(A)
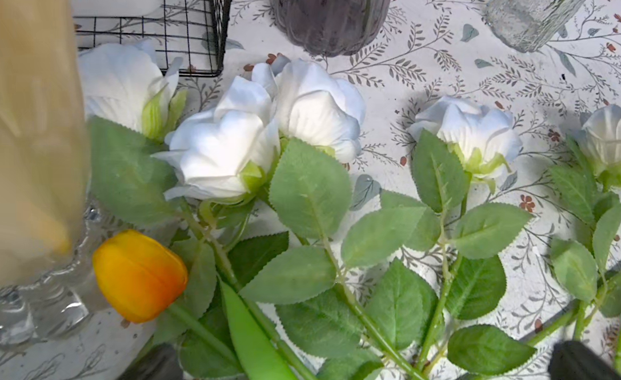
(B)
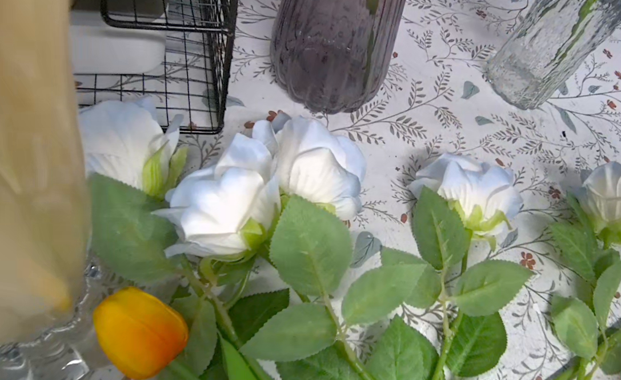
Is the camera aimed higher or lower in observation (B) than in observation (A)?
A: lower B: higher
B: higher
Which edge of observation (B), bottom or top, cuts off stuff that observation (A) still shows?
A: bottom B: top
A: bottom
